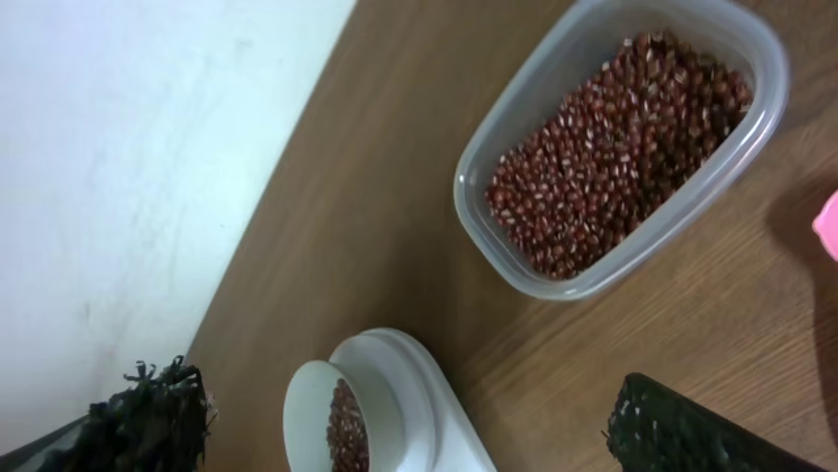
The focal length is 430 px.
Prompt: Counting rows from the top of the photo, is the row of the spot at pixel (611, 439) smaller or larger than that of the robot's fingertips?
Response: Larger

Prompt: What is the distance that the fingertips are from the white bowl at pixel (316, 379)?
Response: Roughly 0.31 m

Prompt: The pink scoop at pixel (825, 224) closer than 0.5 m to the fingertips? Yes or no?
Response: Yes

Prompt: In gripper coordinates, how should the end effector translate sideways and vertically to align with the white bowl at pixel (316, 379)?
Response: Left 0.09 m, then down 0.20 m

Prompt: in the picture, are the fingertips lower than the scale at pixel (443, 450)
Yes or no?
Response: No

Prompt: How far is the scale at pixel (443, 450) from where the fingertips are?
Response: Roughly 0.27 m

